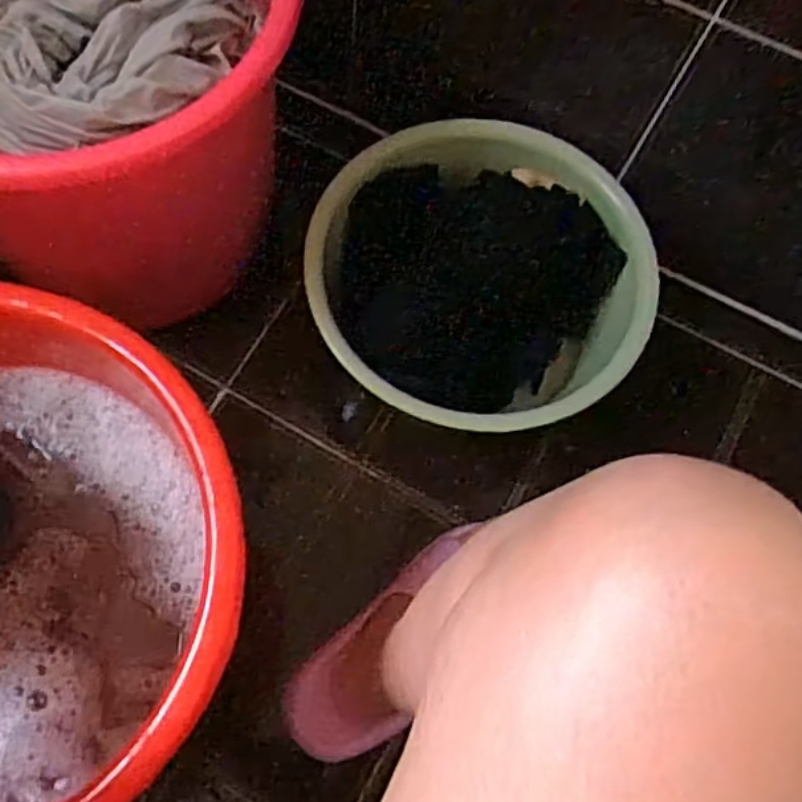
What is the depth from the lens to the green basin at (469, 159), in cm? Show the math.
Edge pixels: (303, 274), (658, 274)
Real size parallel to the image plane ≈ 34.1 cm
Apparent size = 658 − 303 = 355 px
Focal length ≈ 790 px
Distance from the camera = focal length × real size / apparent size = 790 × 34.1 / 355 = 75.9 cm
